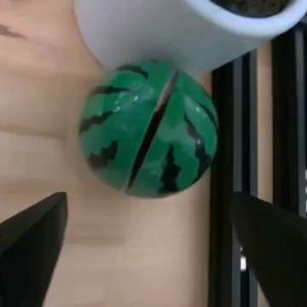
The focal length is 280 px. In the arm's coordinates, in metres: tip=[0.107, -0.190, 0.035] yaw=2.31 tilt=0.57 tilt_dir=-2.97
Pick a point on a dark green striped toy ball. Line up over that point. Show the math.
Dark green striped toy ball: at (146, 128)
Going straight down, the gripper lands at: (142, 201)
Error right in the image ≈ -0.006 m
Error up in the image ≈ 0.028 m
Image right, in the arm's axes = (cos(yaw), sin(yaw)) = (cos(2.31), sin(2.31)) = (-0.674, 0.739)
Image up, in the arm's axes = (-sin(yaw), cos(yaw)) = (-0.739, -0.674)
Move = error right * image right + error up * image up = -0.006 * (-0.674, 0.739) + 0.028 * (-0.739, -0.674) = (-0.017, -0.023) m
Goal = tip + move = (0.107, -0.190) + (-0.017, -0.023) = (0.090, -0.213) m
Distance to move = sqrt((-0.017)^2 + (-0.023)^2) = 0.029 m
Lined up to begin with (within 0.02 m)? 0.029 >= 0.02, so no
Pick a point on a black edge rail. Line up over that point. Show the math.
Black edge rail: at (232, 171)
Going straight down, the gripper lands at: (142, 201)
Error right in the image ≈ 0.064 m
Error up in the image ≈ 0.015 m
Image right, in the arm's axes = (cos(yaw), sin(yaw)) = (cos(2.31), sin(2.31)) = (-0.674, 0.739)
Image up, in the arm's axes = (-sin(yaw), cos(yaw)) = (-0.739, -0.674)
Move = error right * image right + error up * image up = 0.064 * (-0.674, 0.739) + 0.015 * (-0.739, -0.674) = (-0.054, 0.037) m
Goal = tip + move = (0.107, -0.190) + (-0.054, 0.037) = (0.053, -0.153) m
Distance to move = sqrt((-0.054)^2 + 0.037^2) = 0.065 m
Lined up to begin with (within 0.02 m)? 0.065 >= 0.02, so no
